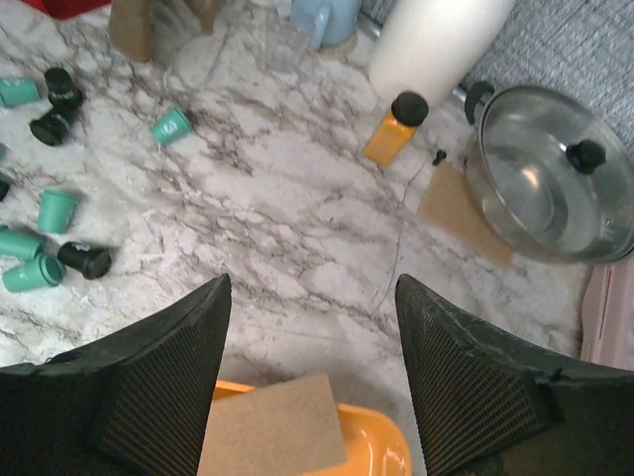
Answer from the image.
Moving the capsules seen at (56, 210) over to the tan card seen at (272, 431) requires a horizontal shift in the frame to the right.
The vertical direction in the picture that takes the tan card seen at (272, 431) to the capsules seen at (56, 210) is up.
